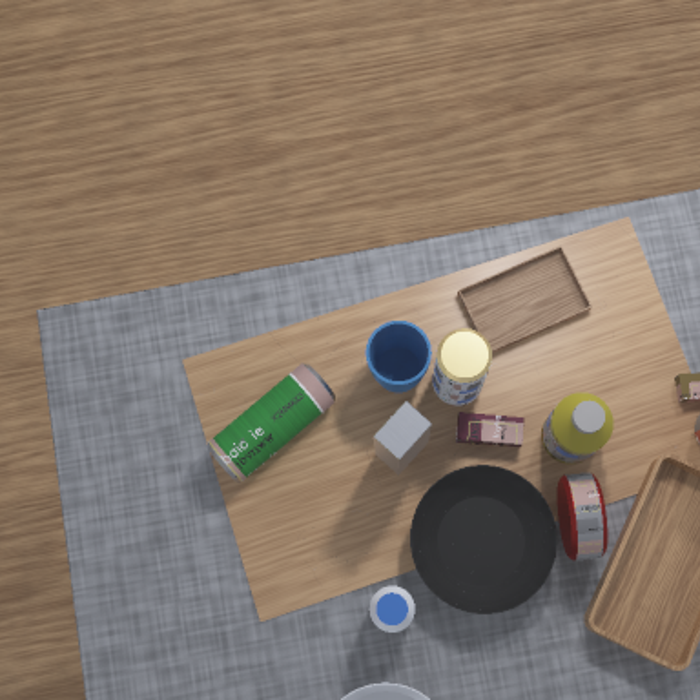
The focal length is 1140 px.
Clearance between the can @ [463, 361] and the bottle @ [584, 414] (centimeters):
7
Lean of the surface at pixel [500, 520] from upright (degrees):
90
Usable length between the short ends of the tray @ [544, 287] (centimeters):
12
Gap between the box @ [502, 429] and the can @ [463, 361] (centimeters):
1
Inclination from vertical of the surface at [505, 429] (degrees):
90
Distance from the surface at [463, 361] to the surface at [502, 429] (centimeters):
13
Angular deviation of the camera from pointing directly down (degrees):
13
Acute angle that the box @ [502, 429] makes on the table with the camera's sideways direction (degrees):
5
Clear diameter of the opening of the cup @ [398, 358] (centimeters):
6
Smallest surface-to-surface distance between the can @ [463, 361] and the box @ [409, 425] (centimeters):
4
